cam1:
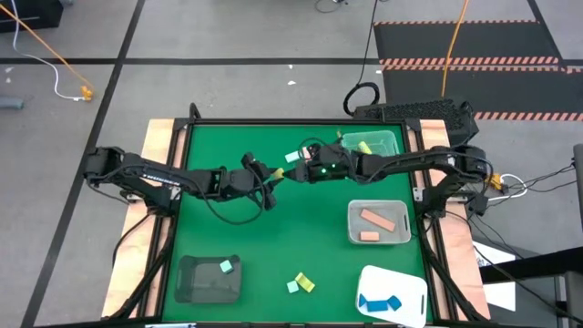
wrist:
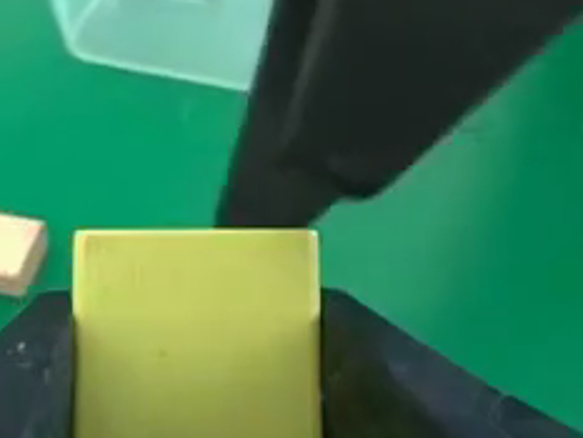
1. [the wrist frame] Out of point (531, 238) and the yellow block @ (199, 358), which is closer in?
The yellow block @ (199, 358).
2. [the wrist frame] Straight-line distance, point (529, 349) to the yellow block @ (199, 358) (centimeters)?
23.1 centimeters.
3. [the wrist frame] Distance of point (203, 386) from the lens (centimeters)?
9.7 centimeters.
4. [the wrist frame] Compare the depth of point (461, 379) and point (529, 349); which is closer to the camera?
Point (461, 379).
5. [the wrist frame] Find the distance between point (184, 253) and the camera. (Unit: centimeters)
9.9 centimeters.
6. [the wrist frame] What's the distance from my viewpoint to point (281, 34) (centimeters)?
14.6 centimeters.
